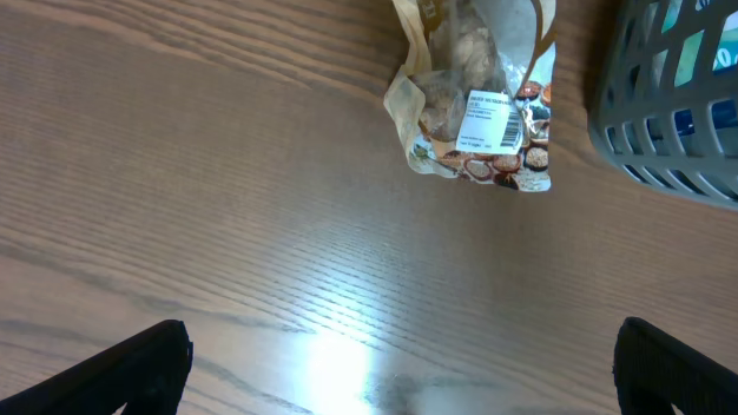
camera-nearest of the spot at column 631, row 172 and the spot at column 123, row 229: The spot at column 631, row 172
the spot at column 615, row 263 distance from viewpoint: 286 mm
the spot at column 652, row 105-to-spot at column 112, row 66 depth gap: 108 mm
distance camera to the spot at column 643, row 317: 289 mm
